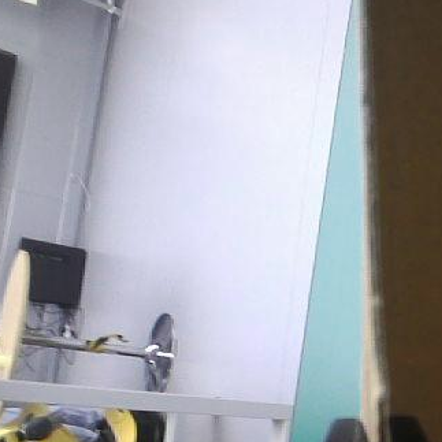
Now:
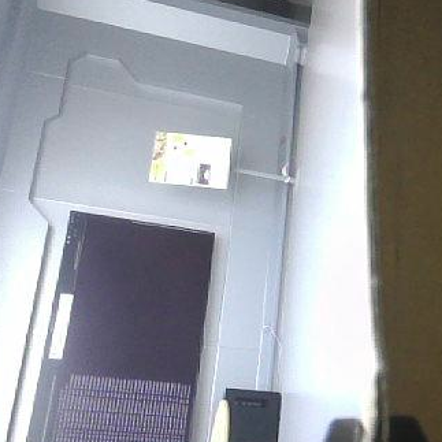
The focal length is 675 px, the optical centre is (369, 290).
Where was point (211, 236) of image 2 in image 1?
[12, 58]
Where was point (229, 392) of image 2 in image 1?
[25, 241]
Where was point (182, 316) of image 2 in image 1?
out of view
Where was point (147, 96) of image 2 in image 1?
out of view
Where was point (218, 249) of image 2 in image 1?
[20, 76]
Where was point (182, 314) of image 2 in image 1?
out of view
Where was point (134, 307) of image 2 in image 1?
out of view
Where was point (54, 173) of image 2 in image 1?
out of view
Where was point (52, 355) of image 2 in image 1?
out of view
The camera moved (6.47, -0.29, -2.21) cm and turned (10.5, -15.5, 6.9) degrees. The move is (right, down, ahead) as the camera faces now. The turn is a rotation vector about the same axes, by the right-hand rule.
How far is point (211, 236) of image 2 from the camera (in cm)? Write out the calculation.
In image 1: (12, 58)
Lens distortion: too large to triangulate
Depth ≈ 486.2 cm
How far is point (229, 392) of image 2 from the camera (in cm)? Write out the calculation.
In image 1: (25, 241)
Lens distortion: too large to triangulate
Depth ≈ 468.4 cm
